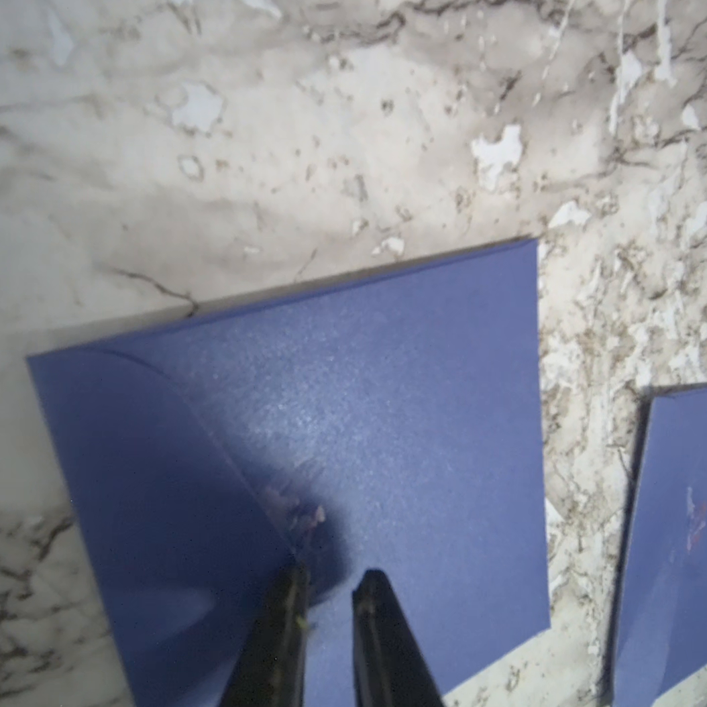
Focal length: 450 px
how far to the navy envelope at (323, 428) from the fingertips 3.1 cm.
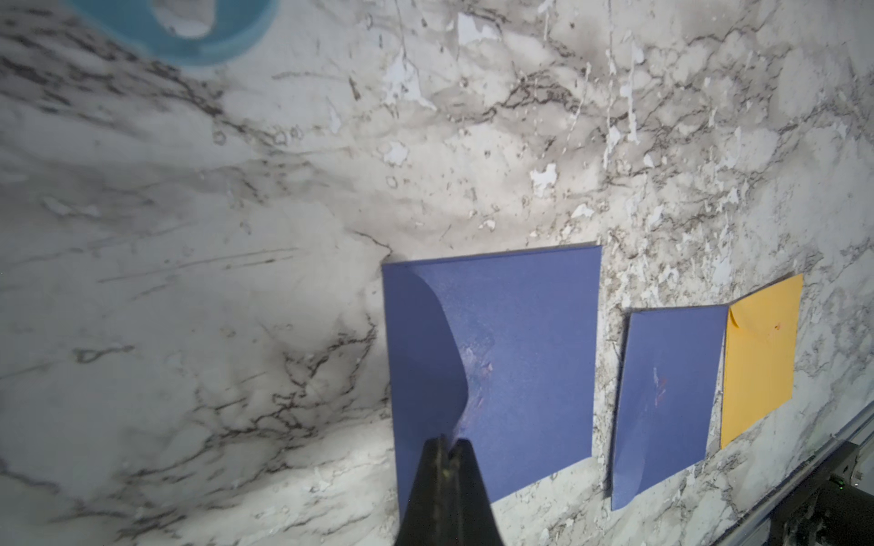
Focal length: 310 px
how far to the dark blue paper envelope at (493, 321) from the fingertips 5.4 cm.
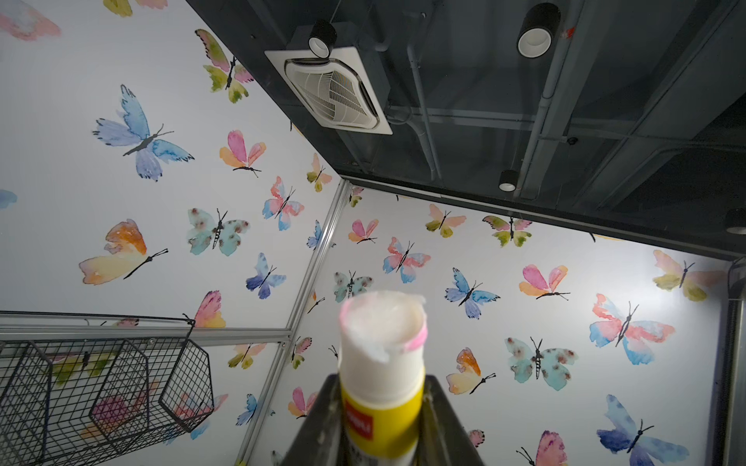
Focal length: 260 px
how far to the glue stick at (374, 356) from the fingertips 3.9 cm.
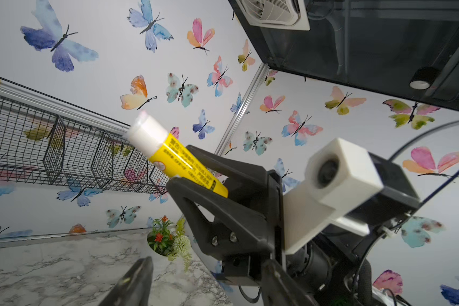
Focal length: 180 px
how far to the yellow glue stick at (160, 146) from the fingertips 6.8 cm.
